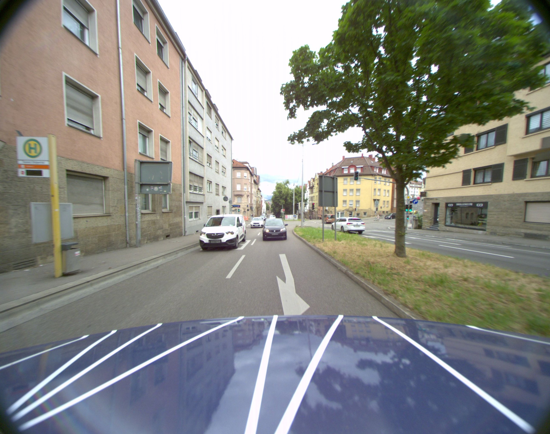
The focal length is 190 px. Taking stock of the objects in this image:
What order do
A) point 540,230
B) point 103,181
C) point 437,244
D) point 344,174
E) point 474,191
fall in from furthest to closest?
1. point 344,174
2. point 474,191
3. point 540,230
4. point 437,244
5. point 103,181

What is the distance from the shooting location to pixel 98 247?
737 cm

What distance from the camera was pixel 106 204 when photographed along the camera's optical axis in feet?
25.5

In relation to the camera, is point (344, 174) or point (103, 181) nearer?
point (103, 181)

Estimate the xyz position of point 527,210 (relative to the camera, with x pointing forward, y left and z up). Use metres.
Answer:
(13.97, -18.15, 0.64)

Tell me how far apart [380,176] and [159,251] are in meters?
58.1

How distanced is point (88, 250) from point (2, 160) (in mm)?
3424

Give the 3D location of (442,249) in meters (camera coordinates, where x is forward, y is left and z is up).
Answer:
(9.40, -8.12, -1.49)

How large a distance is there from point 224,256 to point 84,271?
441 centimetres

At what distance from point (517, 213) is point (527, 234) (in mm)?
1597

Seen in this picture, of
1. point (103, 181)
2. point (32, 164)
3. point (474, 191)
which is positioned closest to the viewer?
point (32, 164)

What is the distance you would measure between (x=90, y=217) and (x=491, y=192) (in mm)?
26539

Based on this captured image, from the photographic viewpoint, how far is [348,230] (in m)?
16.0

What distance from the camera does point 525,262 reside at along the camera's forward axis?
22.7 feet

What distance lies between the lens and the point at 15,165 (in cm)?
430

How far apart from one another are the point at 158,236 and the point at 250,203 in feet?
152

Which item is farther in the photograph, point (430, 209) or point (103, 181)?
point (430, 209)

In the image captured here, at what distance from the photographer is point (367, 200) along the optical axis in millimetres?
53898

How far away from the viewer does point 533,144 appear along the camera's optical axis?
43.1ft

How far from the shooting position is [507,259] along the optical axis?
24.4ft

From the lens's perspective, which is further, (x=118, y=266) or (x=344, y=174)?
(x=344, y=174)

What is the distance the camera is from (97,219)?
23.9 feet

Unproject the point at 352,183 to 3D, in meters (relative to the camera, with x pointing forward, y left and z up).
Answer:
(55.36, -22.05, 10.23)
